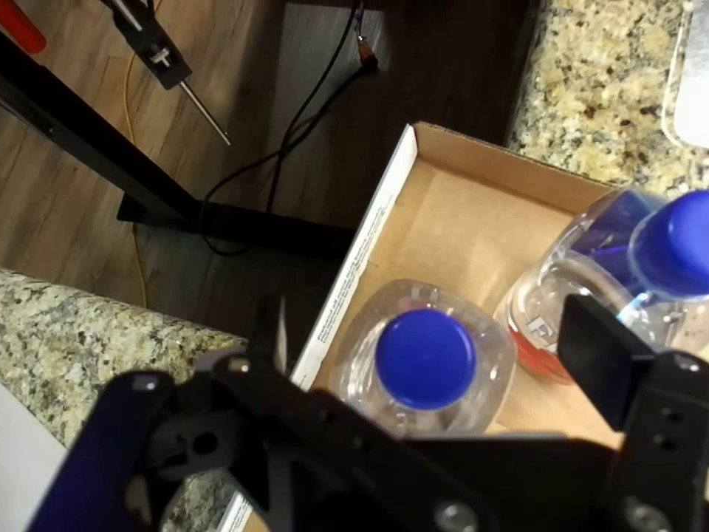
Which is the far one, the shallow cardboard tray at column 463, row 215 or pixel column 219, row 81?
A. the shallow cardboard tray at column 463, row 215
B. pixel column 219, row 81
B
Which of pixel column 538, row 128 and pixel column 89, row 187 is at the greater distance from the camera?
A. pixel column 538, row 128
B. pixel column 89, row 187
B
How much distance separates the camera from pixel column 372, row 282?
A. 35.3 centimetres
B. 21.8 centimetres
A
